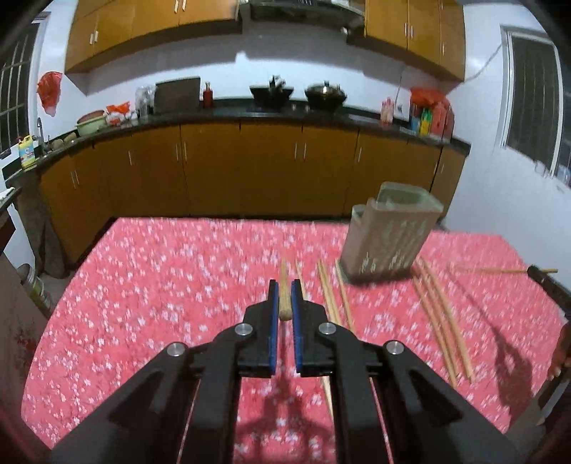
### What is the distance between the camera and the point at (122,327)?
Relative to the camera, the point at (122,327) sits at a depth of 21.1 centimeters.

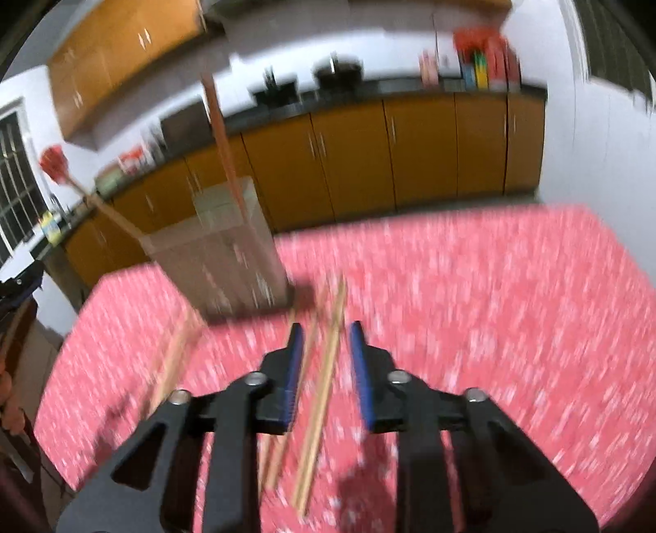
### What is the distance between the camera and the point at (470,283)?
Relative to the camera, the point at (470,283) sits at a depth of 27.0 centimeters.

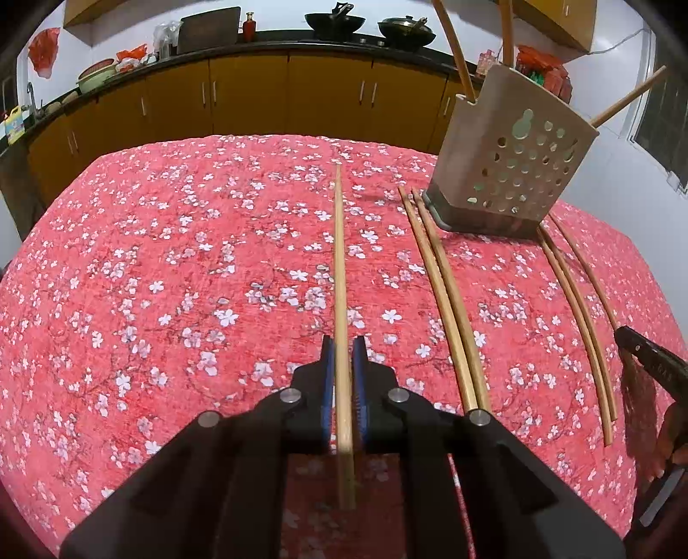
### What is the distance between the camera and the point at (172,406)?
Relative to the camera, the point at (172,406) sits at a depth of 9.5 centimeters.

